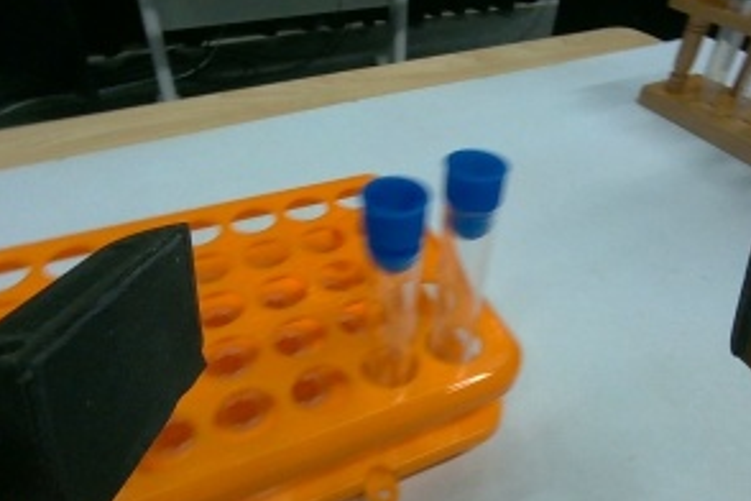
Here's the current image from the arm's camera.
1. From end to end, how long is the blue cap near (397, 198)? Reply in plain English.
around 0.9 inches
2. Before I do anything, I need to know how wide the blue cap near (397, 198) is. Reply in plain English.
0.5 inches, roughly.
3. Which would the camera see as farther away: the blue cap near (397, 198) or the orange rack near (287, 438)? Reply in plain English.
Looks like the orange rack.
